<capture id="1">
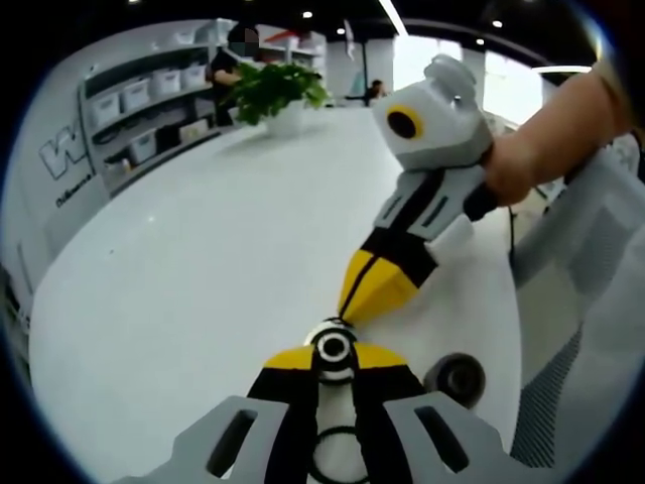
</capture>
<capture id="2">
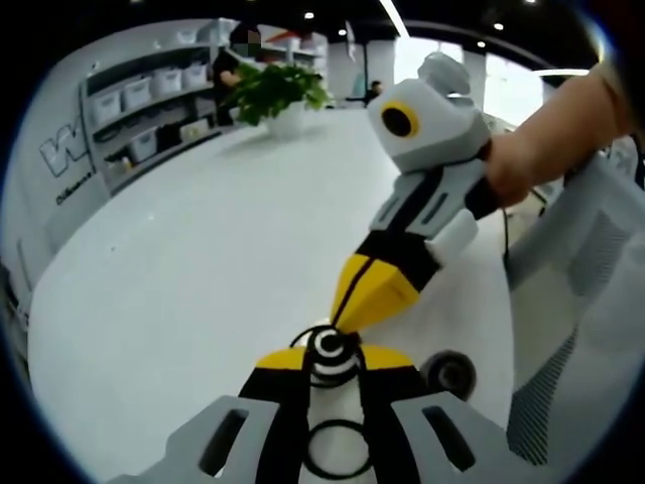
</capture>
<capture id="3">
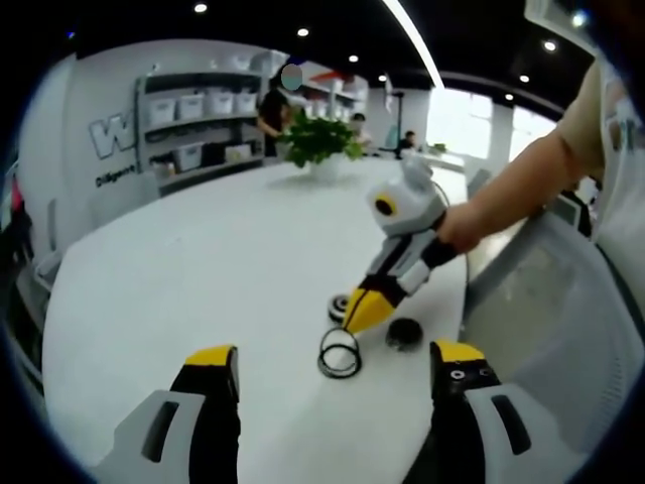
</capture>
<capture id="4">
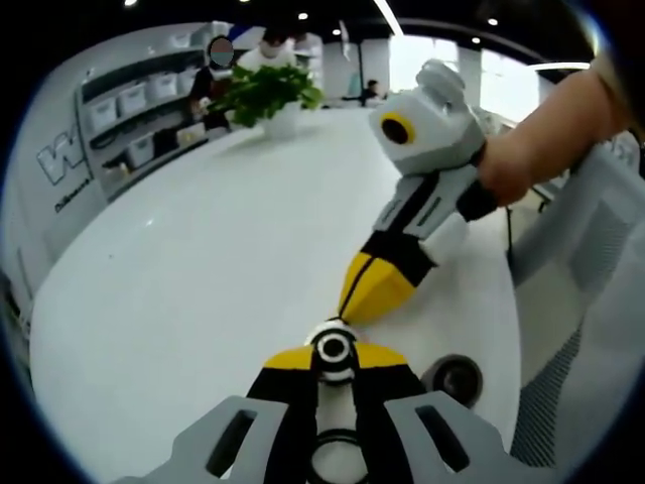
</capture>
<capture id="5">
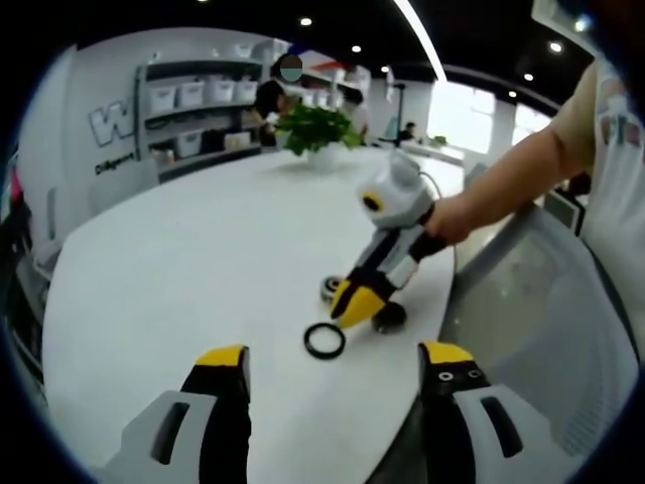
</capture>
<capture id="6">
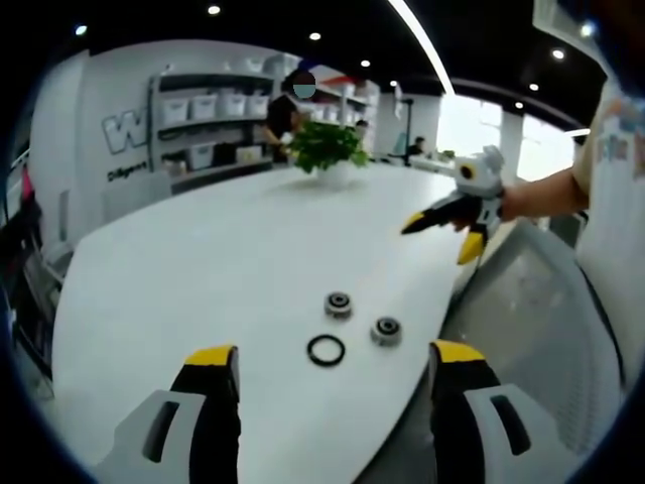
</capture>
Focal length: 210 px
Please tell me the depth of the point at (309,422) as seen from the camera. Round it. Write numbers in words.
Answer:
sixteen centimetres
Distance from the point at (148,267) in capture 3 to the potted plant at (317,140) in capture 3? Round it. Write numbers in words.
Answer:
seventy-two centimetres
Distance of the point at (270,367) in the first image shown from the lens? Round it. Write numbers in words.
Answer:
eight centimetres
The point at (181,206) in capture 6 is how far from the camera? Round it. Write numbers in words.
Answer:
seventy-three centimetres
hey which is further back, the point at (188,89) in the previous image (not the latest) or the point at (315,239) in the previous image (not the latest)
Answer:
the point at (188,89) in the previous image (not the latest)
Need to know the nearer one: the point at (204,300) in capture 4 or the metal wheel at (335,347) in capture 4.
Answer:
the metal wheel at (335,347) in capture 4
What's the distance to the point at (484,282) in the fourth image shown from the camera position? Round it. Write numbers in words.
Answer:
seventeen centimetres
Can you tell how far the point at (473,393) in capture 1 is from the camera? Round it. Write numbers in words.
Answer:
nine centimetres
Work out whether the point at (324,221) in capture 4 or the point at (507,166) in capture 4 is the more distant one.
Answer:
the point at (324,221) in capture 4
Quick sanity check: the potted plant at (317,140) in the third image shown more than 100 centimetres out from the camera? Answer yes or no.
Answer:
no
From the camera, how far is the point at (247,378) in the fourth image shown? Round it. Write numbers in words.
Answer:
twelve centimetres
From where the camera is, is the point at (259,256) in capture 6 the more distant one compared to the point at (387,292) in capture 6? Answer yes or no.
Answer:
yes
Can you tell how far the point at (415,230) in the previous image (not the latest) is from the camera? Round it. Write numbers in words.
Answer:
twenty-two centimetres
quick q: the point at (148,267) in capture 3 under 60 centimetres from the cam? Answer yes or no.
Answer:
yes
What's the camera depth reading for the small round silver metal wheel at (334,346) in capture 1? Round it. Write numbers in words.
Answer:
twelve centimetres
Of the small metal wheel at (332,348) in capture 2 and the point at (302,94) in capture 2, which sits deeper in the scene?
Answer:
the point at (302,94) in capture 2
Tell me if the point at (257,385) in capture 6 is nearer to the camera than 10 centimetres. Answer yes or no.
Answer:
no
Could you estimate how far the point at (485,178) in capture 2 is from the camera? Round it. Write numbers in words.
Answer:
ten centimetres
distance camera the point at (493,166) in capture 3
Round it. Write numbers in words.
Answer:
three hundred sixty-seven centimetres
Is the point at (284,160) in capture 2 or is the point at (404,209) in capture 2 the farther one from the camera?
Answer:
the point at (284,160) in capture 2
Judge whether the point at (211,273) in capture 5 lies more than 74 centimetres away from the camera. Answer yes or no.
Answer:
no
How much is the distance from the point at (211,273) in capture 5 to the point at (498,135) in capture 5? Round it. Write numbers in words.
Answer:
five hundred sixty-five centimetres
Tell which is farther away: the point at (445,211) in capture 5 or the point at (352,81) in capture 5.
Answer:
the point at (352,81) in capture 5
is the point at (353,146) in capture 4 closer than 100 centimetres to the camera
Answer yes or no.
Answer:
yes
